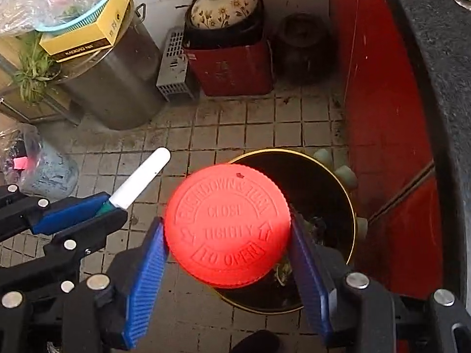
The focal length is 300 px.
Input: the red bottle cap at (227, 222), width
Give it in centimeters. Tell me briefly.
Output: The real width of the red bottle cap at (227, 222) is roughly 4.8 cm.
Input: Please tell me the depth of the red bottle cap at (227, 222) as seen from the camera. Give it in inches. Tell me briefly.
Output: The distance from the camera to the red bottle cap at (227, 222) is 4.4 in.
